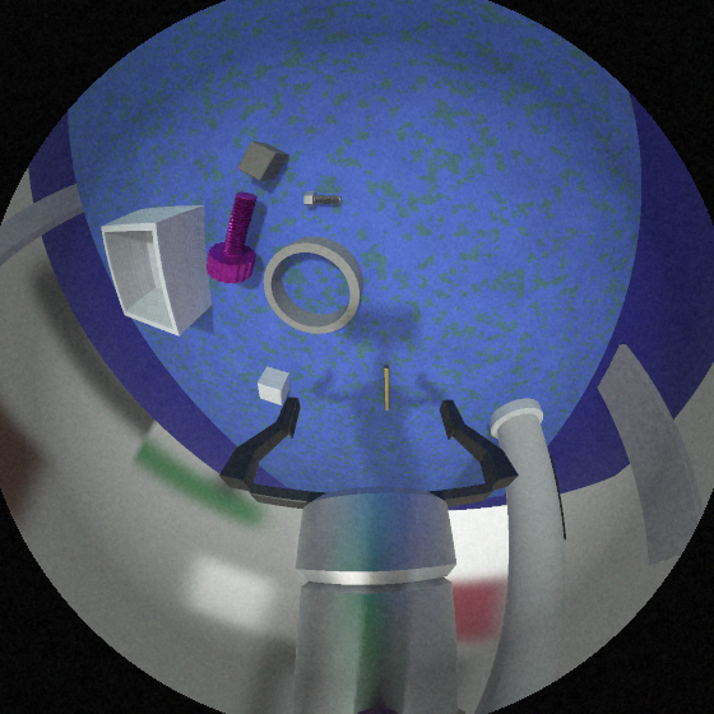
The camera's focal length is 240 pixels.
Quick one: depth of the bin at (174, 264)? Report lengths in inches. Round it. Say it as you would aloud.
Seven inches.
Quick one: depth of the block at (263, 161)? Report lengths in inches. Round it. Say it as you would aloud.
Five inches.
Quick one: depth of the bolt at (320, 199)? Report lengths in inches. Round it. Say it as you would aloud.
Six inches.
